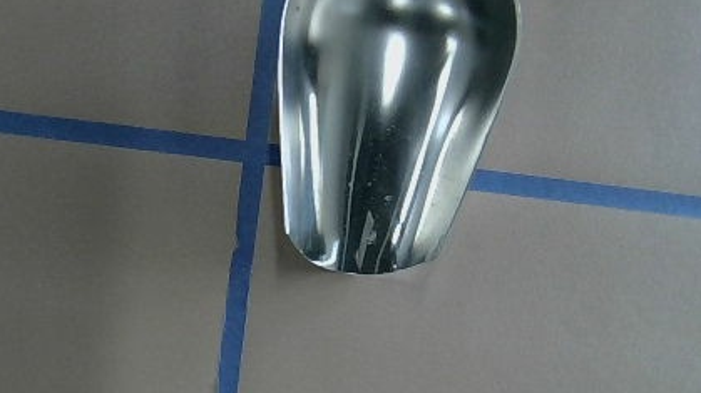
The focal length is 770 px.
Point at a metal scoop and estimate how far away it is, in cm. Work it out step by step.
Pixel: (404, 14)
Endpoints: (280, 93), (501, 93)
Span in pixels = 501 - 280 = 221 px
Physical span: about 9.3 cm
Distance from the camera = focal length * physical span / span in pixels = 770 * 9.3 / 221 = 32.4 cm
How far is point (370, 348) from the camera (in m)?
0.360
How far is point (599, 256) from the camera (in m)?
0.364
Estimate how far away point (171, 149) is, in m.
0.351
